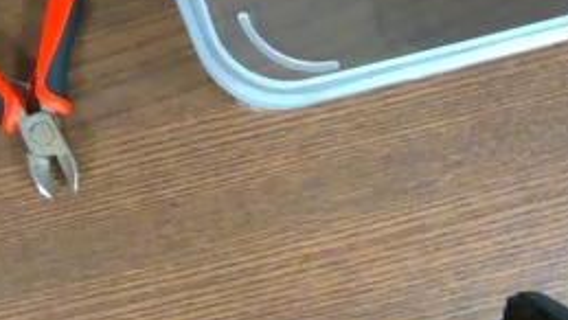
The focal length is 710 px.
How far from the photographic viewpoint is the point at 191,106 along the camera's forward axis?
0.25m

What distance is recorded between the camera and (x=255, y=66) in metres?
0.25

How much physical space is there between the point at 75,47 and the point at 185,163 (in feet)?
0.19

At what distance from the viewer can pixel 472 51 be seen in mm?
256

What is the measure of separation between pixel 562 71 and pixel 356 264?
0.10 meters

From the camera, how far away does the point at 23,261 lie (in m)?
0.24

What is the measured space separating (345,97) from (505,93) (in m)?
0.05

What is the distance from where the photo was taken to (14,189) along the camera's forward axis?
0.779 feet

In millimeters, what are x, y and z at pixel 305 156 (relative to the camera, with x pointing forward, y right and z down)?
(248, 6, -2)

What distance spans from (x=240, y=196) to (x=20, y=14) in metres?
0.10

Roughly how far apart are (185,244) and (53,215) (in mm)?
46

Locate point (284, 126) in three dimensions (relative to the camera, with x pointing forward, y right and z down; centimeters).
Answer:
(24.8, -0.1, -1.2)

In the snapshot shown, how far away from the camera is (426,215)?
0.25 meters

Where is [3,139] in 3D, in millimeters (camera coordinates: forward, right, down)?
(238, -98, -7)

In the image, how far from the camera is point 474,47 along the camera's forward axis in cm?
25.6

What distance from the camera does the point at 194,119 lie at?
24.5cm

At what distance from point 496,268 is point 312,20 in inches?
4.00

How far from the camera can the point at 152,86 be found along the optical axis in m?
0.24
